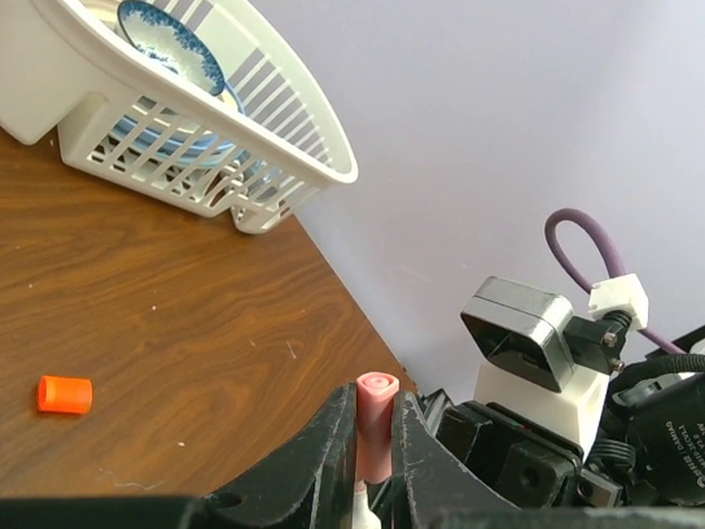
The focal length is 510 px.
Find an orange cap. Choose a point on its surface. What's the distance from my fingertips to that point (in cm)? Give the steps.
Where the fingertips would meet: pixel (374, 399), depth ≈ 14.8 cm
Orange cap: pixel (65, 393), depth ≈ 36.2 cm
Ahead = object depth - fingertip depth = 36.2 - 14.8 = 21.4 cm
Right of the fingertips ≈ -23.6 cm
Down from the fingertips ≈ 3.2 cm
Distance = sqrt(ahead^2 + right^2 + down^2) = sqrt(21.4^2 + (-23.6)^2 + 3.2^2) = 32.0 cm
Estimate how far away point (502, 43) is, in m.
0.724
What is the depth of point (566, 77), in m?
0.709
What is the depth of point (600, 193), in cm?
73.5
